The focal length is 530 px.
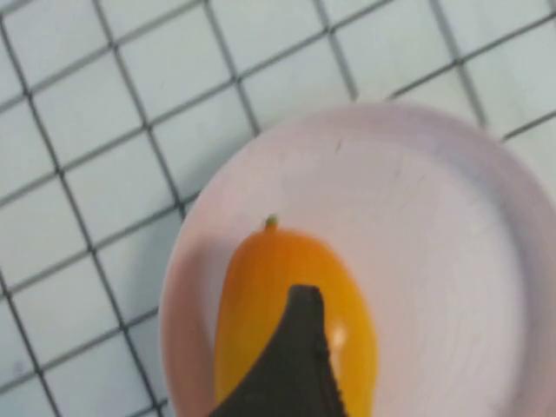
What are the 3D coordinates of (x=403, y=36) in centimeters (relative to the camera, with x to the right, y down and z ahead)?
(6.1, -8.8, 25.2)

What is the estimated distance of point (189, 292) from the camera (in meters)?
0.253

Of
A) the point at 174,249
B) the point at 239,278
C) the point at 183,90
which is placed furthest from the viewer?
the point at 183,90

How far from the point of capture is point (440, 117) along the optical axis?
0.232m

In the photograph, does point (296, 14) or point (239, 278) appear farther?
point (296, 14)

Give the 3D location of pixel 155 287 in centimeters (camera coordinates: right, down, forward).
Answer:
(-6.0, 3.3, 26.4)

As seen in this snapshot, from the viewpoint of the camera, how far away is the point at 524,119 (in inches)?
9.75

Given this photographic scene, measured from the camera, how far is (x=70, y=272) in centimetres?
26.8

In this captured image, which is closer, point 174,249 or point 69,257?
point 174,249

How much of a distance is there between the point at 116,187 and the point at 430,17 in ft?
0.566

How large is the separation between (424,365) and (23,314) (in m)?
0.200

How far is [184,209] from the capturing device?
26.2 cm

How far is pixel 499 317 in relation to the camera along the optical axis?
247 millimetres

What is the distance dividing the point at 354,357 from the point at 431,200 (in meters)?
0.090

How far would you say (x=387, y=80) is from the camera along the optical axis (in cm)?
25.3

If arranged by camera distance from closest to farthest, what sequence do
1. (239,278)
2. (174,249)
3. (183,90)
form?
1. (239,278)
2. (174,249)
3. (183,90)

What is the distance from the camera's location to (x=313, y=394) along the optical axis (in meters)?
0.068

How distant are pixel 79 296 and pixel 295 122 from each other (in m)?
0.139

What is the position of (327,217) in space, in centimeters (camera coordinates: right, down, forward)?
(2.5, -0.1, 25.4)

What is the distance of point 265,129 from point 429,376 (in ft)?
0.464

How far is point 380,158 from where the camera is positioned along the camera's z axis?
0.826 feet

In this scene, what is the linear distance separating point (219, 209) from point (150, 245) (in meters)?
0.041
